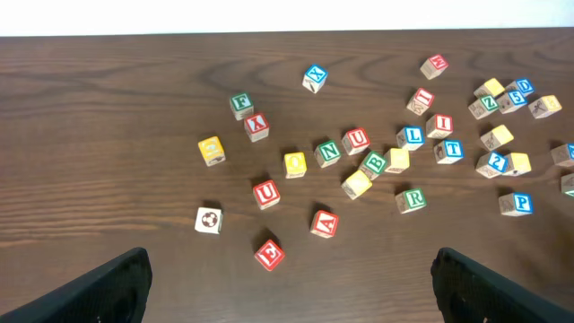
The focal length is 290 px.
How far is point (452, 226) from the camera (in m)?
0.462
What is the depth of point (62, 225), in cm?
39.8
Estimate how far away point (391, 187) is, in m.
0.474
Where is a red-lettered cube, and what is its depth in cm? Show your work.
Position in the image: (270, 255)
Edges: (261, 247), (278, 264)
Size in pixels = sqrt((278 - 261)**2 + (264 - 247)**2) = 24 px
True size ~ 3.2 cm
Distance from the camera = focal length * true size / size in pixels = 290 * 3.2 / 24 = 38.7 cm
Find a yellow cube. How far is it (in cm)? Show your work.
Position in the image: (293, 161)
Edges: (293, 153), (296, 177)
Size in pixels = sqrt((296 - 293)**2 + (177 - 153)**2) = 24 px
True size ~ 3.5 cm
Distance from the camera = focal length * true size / size in pixels = 290 * 3.5 / 24 = 42.3 cm
